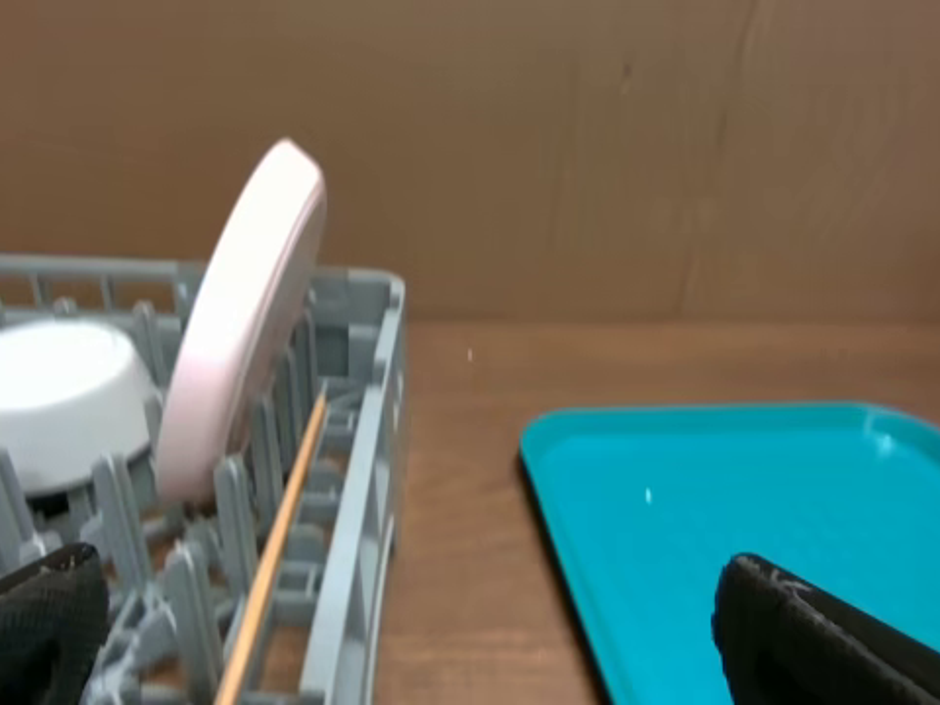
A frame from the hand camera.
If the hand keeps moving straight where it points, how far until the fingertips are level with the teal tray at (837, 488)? 259 millimeters.
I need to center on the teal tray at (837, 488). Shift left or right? Right.
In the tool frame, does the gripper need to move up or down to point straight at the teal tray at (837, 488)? Down.
